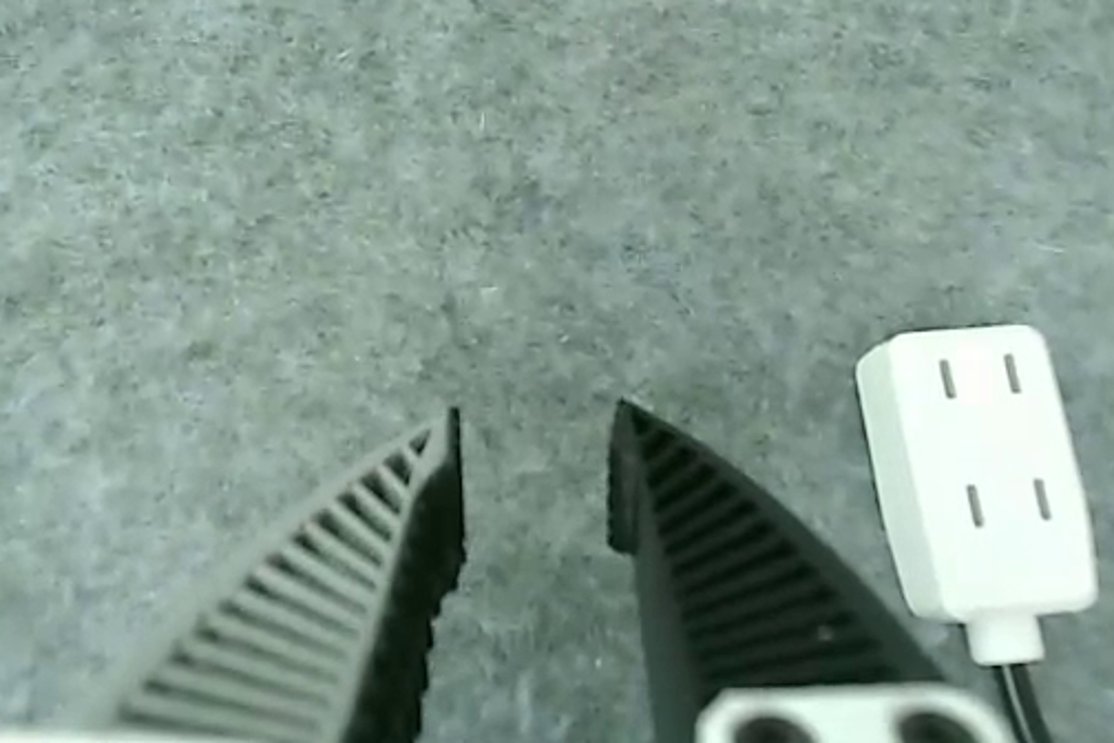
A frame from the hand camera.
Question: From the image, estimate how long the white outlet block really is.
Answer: 56 mm

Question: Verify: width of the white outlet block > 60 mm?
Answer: no

